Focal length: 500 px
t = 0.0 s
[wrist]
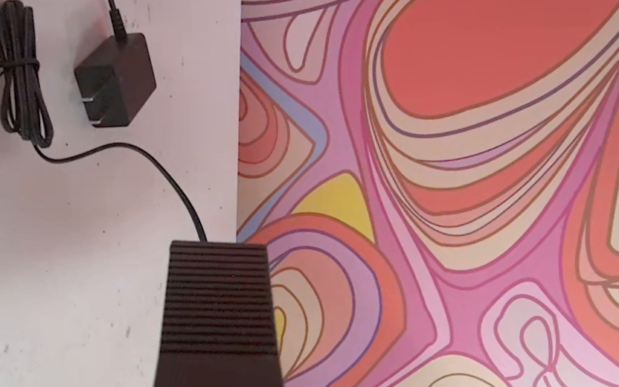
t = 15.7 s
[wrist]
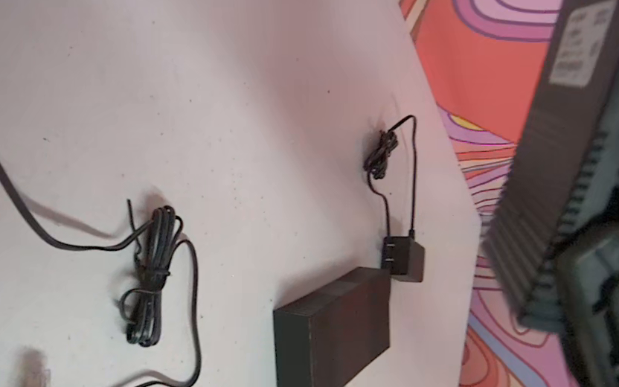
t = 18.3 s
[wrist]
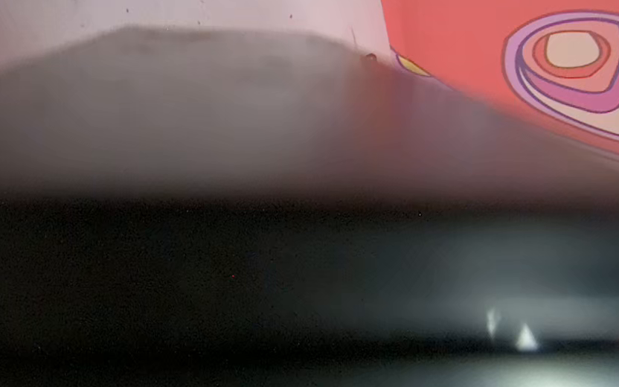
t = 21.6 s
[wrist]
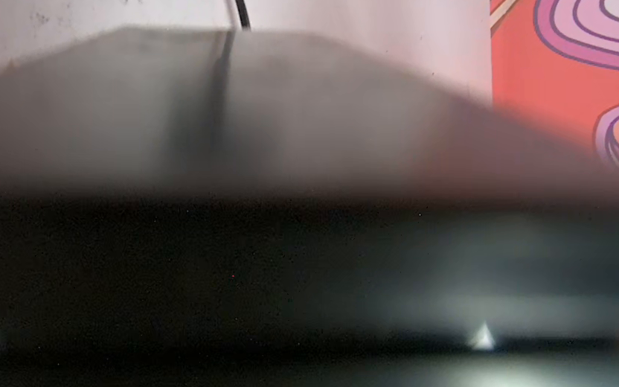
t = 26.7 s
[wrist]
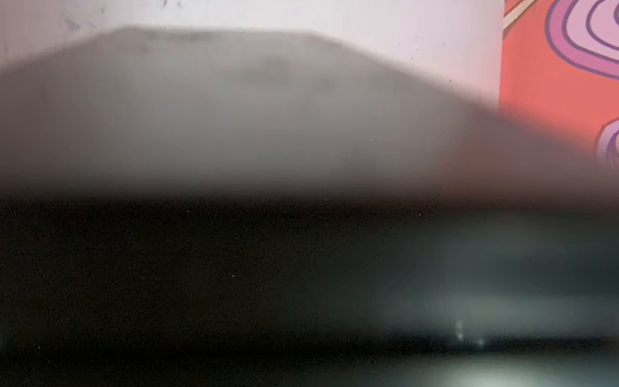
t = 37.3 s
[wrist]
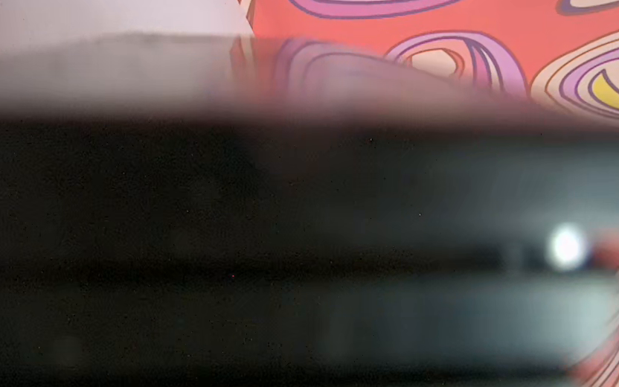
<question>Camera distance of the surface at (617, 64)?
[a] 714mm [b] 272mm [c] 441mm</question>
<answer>[a]</answer>
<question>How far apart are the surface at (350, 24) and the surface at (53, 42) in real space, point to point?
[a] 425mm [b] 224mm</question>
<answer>[a]</answer>
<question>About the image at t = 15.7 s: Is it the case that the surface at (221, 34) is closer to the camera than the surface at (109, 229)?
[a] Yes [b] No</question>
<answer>[b]</answer>
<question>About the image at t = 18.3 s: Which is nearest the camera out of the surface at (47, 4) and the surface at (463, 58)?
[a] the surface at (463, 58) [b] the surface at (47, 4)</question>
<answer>[b]</answer>
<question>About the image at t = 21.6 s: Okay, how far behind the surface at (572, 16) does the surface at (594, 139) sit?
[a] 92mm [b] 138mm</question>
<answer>[b]</answer>
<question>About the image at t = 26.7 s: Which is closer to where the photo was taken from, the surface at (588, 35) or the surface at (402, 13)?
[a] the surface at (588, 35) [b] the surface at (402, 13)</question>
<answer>[b]</answer>
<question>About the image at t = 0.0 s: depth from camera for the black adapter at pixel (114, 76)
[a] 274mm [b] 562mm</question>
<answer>[a]</answer>
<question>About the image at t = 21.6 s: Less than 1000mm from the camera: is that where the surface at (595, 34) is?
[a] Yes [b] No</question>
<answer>[a]</answer>
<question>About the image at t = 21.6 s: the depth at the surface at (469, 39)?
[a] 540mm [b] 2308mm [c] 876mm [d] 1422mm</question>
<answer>[a]</answer>
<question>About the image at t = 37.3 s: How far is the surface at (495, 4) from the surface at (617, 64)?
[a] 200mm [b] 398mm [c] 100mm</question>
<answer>[a]</answer>
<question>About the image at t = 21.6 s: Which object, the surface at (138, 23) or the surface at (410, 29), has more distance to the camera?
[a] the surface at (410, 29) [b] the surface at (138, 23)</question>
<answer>[a]</answer>
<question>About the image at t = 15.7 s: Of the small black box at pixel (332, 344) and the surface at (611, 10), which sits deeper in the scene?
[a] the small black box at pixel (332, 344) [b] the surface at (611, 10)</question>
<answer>[a]</answer>
